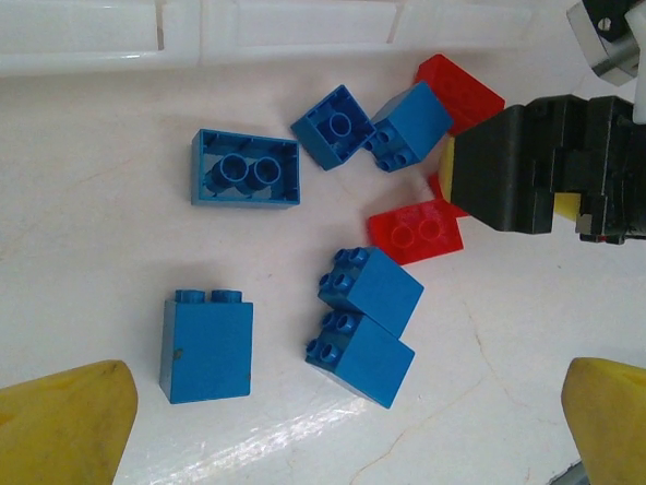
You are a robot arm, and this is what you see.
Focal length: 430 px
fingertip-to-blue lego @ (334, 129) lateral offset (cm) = left 0.6
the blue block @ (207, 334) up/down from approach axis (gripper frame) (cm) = down 4.3
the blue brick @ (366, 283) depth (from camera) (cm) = 21.2
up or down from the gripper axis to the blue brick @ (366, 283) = down
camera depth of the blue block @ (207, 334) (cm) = 17.2
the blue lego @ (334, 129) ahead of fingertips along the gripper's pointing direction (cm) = 16.5
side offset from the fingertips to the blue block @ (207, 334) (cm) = left 5.6
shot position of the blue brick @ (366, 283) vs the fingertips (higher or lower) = higher
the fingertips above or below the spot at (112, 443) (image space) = above
